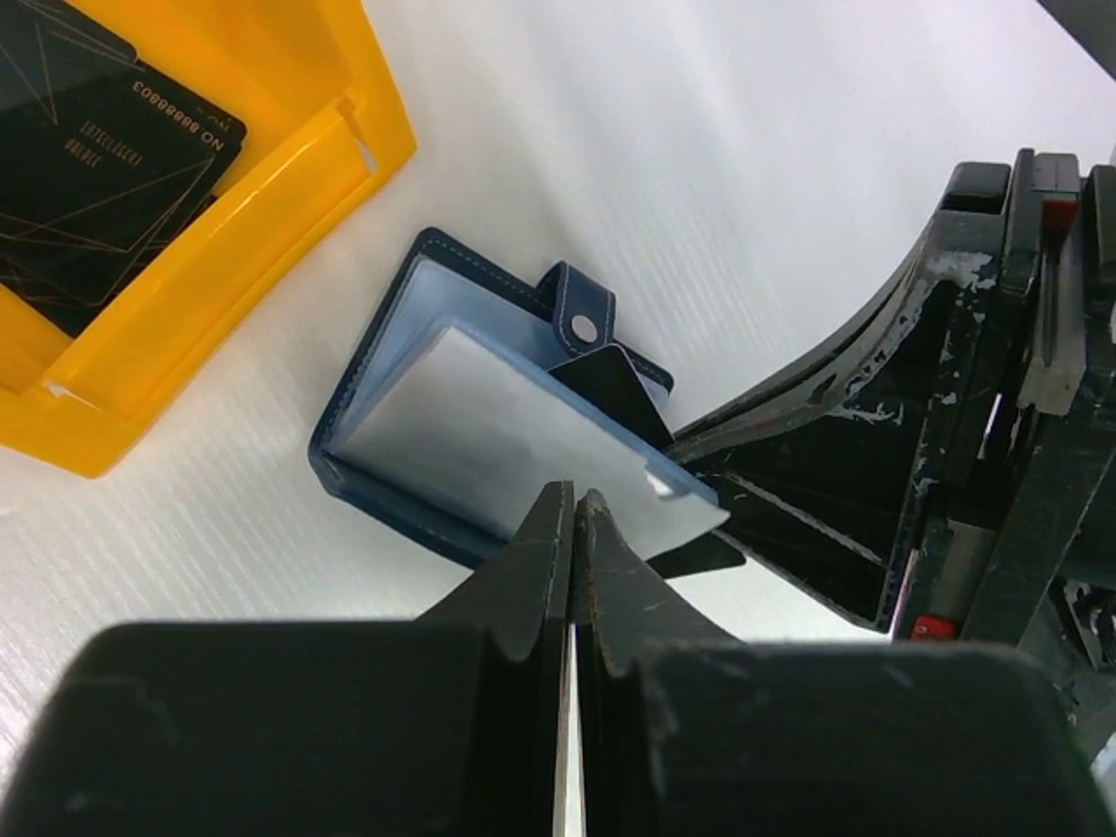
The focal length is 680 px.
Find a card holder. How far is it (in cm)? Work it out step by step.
Pixel: (544, 349)
Edge pixels: (365, 335), (719, 524)
Size in the image = √((719 - 365)² + (524 - 335)²) = 401 px
Actual size ≈ 12.0 cm
Distance = focal length · actual size / size in the image = 680 · 12.0 / 401 = 20.3 cm
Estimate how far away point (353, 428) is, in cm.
18.8
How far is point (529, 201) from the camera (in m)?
0.235
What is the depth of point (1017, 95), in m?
0.345
